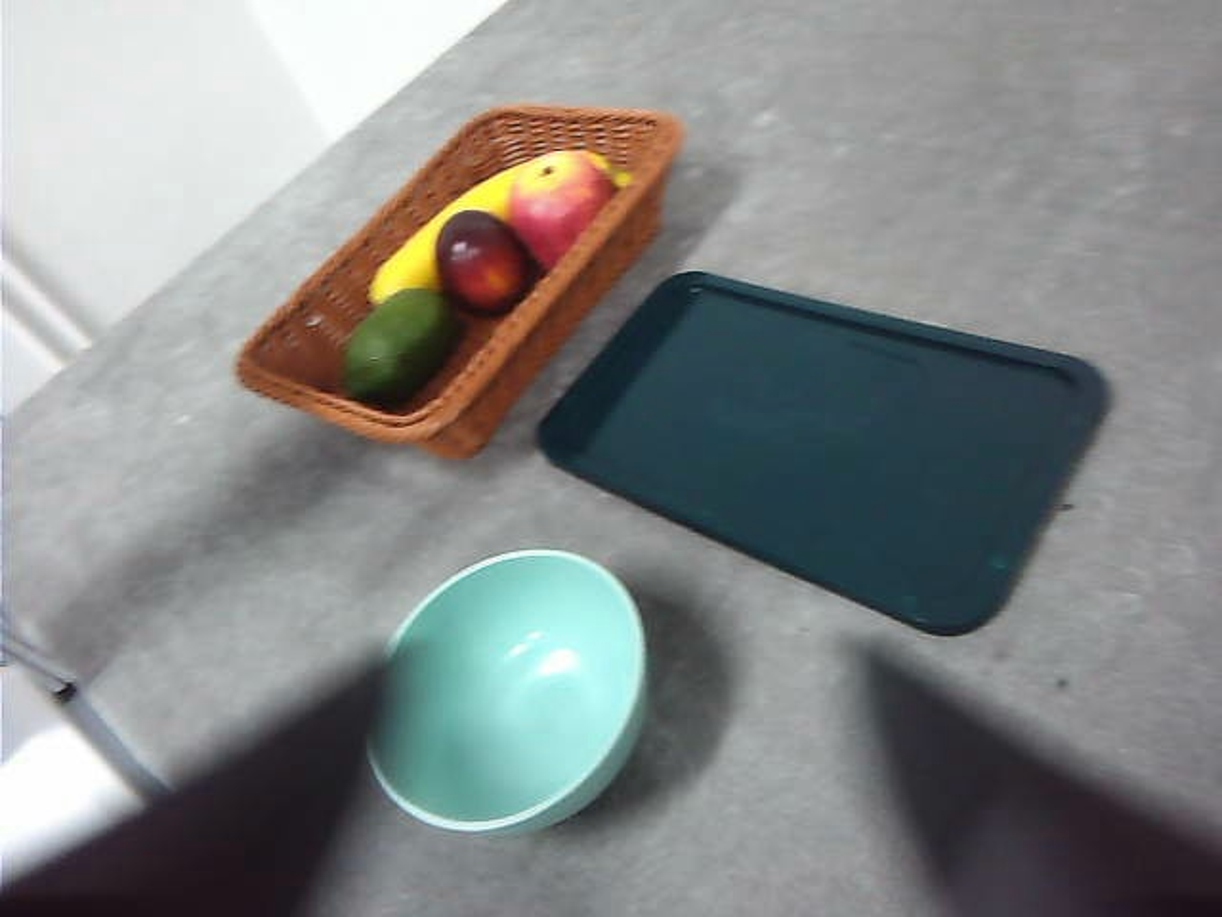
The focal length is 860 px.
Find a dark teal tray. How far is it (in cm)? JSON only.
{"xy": [884, 457], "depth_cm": 42.4}
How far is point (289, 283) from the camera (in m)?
0.707
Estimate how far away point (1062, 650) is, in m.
0.346
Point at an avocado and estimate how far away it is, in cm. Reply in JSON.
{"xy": [405, 339], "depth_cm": 51.9}
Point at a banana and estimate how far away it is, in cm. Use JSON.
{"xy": [409, 268], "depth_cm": 57.6}
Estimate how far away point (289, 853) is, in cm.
8.2
